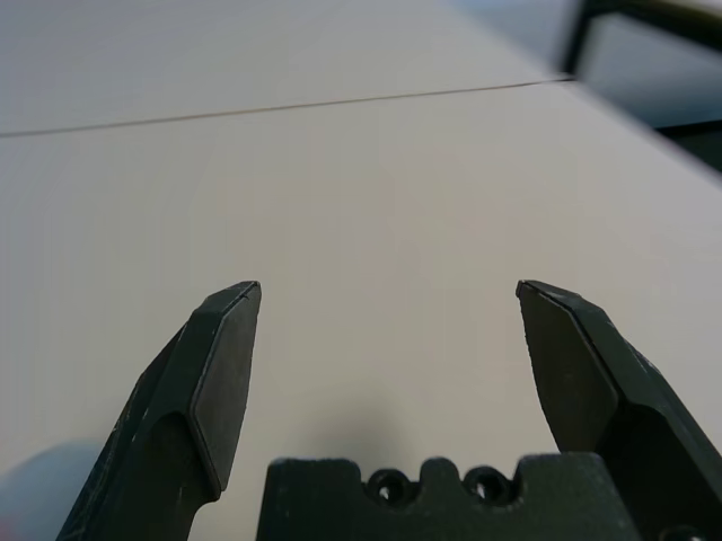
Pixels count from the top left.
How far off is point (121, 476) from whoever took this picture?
6.8 centimeters
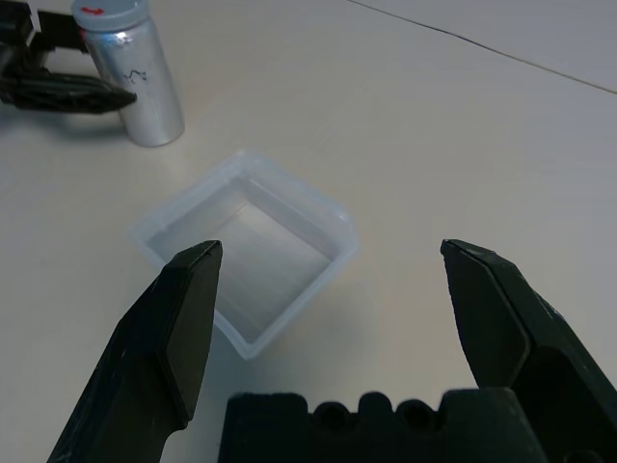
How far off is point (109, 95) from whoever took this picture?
30.3 centimeters
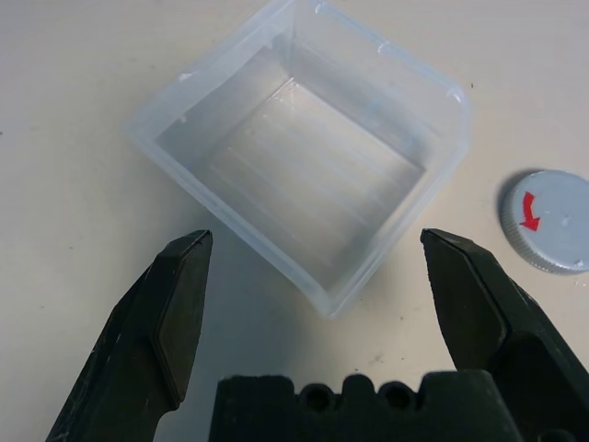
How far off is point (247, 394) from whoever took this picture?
6.1 centimeters
